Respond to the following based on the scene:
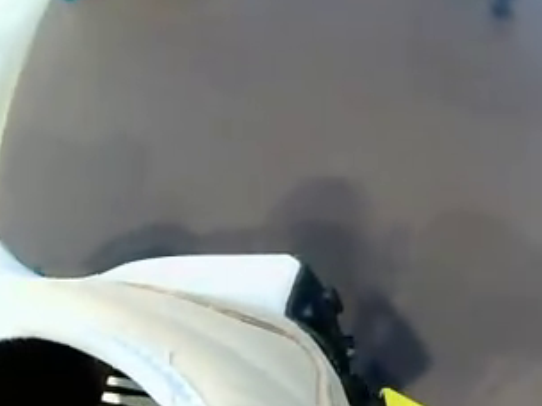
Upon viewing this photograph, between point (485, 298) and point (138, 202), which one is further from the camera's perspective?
point (138, 202)

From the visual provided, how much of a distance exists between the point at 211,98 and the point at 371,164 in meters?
0.189

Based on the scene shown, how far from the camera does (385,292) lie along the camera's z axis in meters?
0.354

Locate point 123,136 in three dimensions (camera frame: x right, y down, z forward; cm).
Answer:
(-17.5, -8.0, 41.7)

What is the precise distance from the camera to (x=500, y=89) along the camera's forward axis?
1.185ft

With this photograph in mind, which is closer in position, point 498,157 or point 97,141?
point 498,157

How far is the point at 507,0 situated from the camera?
37.4 centimetres

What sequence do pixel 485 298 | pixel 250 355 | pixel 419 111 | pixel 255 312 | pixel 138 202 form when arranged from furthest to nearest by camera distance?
pixel 138 202 > pixel 419 111 > pixel 485 298 > pixel 255 312 > pixel 250 355

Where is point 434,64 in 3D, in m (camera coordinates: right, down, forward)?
(0.174, -0.161, 0.376)

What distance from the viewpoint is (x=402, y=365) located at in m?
0.342

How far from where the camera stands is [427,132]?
36.7 centimetres

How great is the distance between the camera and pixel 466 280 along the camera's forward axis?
0.342 m

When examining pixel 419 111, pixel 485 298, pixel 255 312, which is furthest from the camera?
pixel 419 111

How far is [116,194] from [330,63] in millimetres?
278

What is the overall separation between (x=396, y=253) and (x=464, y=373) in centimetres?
15.2

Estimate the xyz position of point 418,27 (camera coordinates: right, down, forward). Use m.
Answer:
(0.159, -0.211, 0.384)

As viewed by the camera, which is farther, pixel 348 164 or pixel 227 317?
pixel 348 164

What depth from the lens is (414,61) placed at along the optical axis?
1.244ft

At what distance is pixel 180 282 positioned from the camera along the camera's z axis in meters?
0.121

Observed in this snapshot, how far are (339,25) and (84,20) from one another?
1.188ft

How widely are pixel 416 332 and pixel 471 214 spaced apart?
0.447 feet

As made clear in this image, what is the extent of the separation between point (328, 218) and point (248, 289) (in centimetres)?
26.1

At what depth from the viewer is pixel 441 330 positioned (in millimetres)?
340
